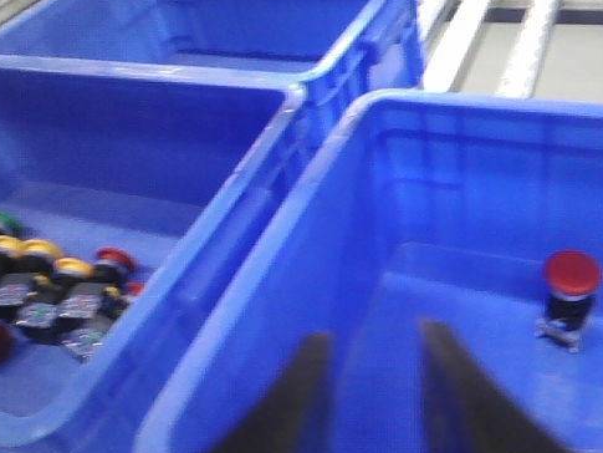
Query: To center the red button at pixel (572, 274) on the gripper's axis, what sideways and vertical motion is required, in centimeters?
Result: right: 14.1 centimeters and down: 12.5 centimeters
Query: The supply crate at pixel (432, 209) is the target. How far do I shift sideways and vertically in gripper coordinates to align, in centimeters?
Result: right: 5.4 centimeters and down: 12.0 centimeters
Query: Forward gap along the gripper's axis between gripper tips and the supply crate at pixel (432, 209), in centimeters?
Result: about 40.1 centimeters
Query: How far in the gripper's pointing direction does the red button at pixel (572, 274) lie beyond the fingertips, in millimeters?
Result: about 288 millimeters
